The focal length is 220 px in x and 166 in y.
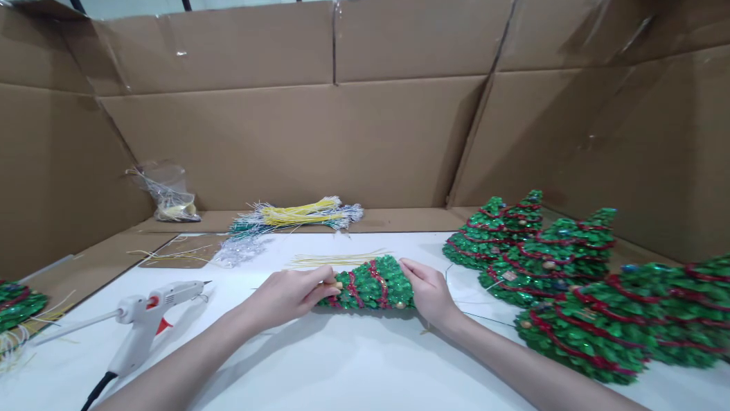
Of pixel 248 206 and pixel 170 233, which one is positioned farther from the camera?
pixel 248 206

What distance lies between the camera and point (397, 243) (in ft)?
1.720

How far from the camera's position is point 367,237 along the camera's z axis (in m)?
0.541

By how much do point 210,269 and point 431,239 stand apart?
1.626 ft

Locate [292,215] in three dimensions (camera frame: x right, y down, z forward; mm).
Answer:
(-192, 34, 543)

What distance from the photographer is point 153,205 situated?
564 millimetres

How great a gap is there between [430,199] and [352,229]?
298 mm

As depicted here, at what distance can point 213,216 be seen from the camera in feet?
1.978

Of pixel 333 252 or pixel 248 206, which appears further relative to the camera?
pixel 248 206

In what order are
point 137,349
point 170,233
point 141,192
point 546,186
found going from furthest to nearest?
point 546,186 → point 141,192 → point 170,233 → point 137,349

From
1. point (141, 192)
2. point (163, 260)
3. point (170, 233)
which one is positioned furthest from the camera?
point (141, 192)

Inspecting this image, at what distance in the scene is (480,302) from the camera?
0.369 metres

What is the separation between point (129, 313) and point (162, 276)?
203mm

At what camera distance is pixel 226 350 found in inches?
7.31

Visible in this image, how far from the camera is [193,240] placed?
1.498 ft

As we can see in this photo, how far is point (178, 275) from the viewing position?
1.130 feet

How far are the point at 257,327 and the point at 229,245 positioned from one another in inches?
12.67

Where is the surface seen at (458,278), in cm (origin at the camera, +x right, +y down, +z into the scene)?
(15.8, 17.2, 41.8)

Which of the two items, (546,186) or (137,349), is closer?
(137,349)

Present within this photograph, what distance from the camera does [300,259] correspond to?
0.433 meters

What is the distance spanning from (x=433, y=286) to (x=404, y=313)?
0.096m

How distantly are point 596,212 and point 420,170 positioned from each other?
0.370 meters

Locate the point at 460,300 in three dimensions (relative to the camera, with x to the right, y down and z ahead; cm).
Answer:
(14.4, 19.7, 37.0)
